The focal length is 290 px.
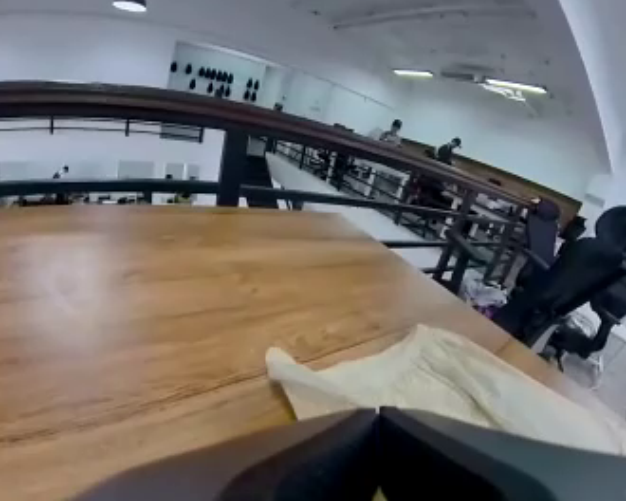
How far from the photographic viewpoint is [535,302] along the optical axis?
2.652 ft

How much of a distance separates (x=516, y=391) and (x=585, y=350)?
1.511 m

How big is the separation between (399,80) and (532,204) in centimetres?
562.1

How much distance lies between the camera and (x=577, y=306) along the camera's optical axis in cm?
86.2

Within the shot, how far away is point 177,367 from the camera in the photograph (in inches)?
9.97

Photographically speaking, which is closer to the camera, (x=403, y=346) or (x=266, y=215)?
(x=403, y=346)

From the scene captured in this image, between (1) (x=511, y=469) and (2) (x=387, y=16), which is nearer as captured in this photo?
(1) (x=511, y=469)

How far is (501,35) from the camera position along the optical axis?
3.400 meters

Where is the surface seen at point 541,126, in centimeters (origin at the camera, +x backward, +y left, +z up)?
(-437.8, -443.8, 263.3)

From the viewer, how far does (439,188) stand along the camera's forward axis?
3.398m

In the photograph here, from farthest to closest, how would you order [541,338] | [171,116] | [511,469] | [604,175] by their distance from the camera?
[604,175] → [541,338] → [171,116] → [511,469]

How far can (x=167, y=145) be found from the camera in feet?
18.131

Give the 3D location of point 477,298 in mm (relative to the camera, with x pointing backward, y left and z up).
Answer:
(-1167, -755, -222)

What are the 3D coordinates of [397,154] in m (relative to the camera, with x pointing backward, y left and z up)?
(-1.037, -0.313, 0.373)

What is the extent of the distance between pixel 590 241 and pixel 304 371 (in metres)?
0.888

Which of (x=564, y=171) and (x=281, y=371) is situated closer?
(x=281, y=371)

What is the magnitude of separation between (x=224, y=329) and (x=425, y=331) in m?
0.260

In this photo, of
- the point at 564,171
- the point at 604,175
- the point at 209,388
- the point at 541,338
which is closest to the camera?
the point at 209,388

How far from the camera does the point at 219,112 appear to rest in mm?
698

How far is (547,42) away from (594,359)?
14.813 feet

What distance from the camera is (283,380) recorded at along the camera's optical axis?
0.853 feet

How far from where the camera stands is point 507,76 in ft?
14.457

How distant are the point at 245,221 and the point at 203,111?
0.316m
